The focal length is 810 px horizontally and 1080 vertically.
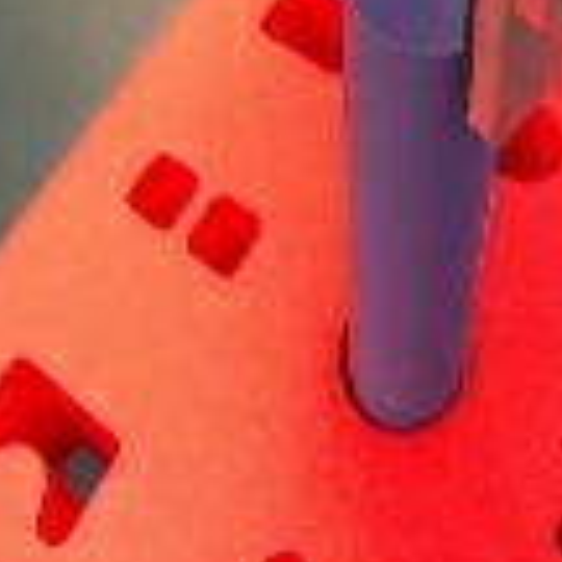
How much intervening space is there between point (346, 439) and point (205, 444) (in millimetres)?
38

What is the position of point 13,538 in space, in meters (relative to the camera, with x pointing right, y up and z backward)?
(-0.068, -0.049, -0.223)

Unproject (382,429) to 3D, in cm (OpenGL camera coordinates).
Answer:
(2.8, -3.0, -22.0)

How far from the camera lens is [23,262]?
25.7 centimetres

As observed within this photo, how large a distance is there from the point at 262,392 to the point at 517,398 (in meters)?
0.070

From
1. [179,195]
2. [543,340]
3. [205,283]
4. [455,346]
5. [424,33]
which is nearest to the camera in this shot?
[424,33]

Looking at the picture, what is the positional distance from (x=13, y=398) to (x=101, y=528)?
0.156 ft

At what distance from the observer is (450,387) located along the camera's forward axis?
0.212 m

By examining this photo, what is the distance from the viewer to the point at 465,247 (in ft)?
0.564

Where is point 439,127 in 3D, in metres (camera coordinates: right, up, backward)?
(0.029, 0.021, -0.144)

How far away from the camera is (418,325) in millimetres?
186

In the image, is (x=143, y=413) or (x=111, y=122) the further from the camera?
(x=111, y=122)

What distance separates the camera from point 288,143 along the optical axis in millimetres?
260

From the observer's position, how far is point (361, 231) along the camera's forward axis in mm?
175

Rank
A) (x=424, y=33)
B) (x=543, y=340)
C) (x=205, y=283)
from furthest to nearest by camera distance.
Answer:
(x=205, y=283) > (x=543, y=340) > (x=424, y=33)

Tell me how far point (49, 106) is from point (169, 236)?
0.120 m

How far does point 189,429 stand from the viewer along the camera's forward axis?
227mm

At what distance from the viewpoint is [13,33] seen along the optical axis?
14.36 inches

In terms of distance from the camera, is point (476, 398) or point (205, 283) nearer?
point (476, 398)

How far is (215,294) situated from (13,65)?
165 millimetres

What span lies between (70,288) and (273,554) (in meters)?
0.088

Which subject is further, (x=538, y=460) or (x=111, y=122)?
(x=111, y=122)

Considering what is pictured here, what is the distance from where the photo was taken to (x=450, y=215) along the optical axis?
161 millimetres
